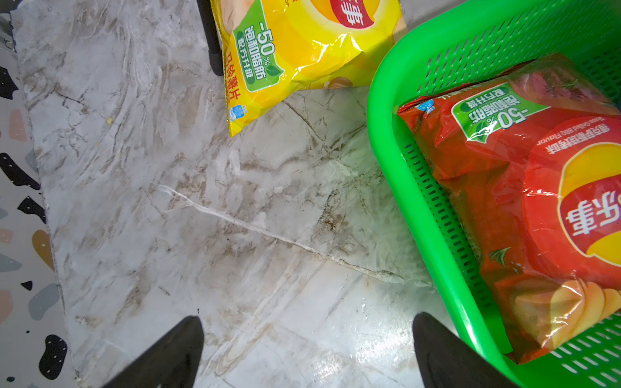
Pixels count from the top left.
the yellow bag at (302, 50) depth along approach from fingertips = 15.4 cm
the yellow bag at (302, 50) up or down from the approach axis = up
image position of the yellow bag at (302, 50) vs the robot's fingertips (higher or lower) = higher
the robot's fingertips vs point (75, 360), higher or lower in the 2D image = higher
